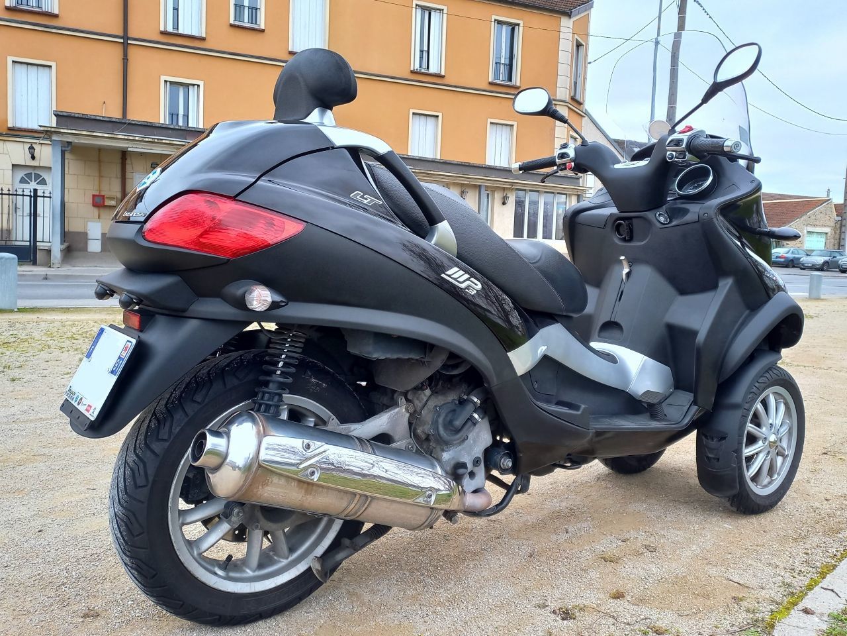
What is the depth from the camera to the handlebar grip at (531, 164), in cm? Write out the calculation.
Edges: (511, 169), (556, 161)
Real span parallel to the image plane ~ 15.1 cm
Span in the image = sqrt((556 - 511)**2 + (169 - 161)**2) = 46 px
Focal length ~ 610 px
Distance = focal length * real span / span in the image = 610 * 15.1 / 46 = 200.2 cm
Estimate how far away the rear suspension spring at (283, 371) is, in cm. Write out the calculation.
Edges: (291, 328), (264, 414)
Real span parallel to the image plane ~ 16.0 cm
Span in the image = sqrt((291 - 264)**2 + (414 - 328)**2) = 90 px
Distance = focal length * real span / span in the image = 610 * 16.0 / 90 = 108.4 cm
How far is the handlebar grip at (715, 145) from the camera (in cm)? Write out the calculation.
Edges: (688, 147), (742, 145)
Real span parallel to the image plane ~ 13.5 cm
Span in the image = sqrt((742 - 688)**2 + (147 - 145)**2) = 54 px
Distance = focal length * real span / span in the image = 610 * 13.5 / 54 = 152.5 cm
